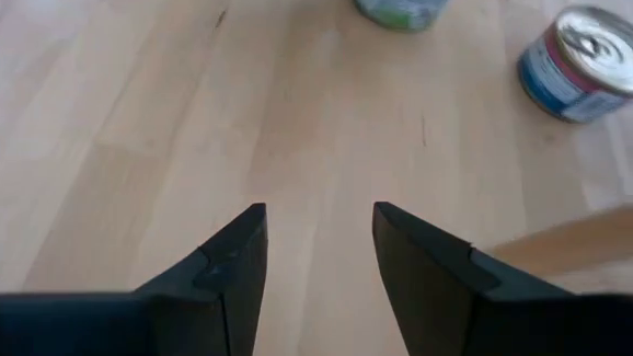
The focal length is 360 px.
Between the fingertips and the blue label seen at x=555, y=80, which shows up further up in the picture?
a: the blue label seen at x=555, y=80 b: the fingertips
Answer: a
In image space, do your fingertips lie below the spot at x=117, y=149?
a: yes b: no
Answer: a
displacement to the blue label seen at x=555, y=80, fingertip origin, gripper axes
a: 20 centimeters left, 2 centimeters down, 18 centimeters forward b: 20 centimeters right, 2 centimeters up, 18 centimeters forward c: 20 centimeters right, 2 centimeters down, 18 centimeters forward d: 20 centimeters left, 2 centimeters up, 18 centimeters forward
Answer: b
